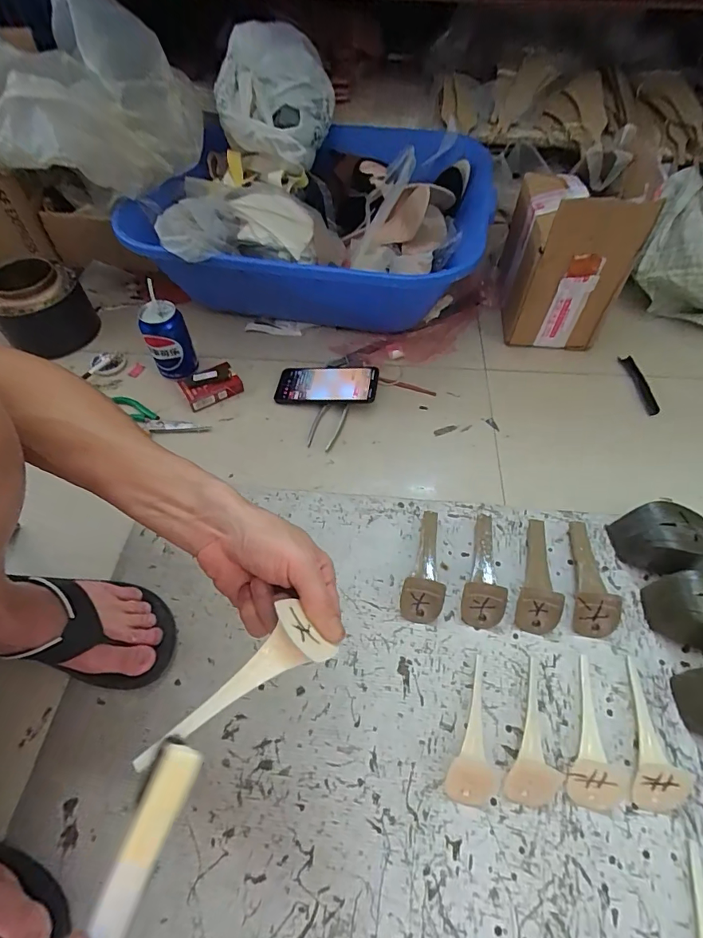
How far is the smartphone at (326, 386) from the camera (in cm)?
73.1
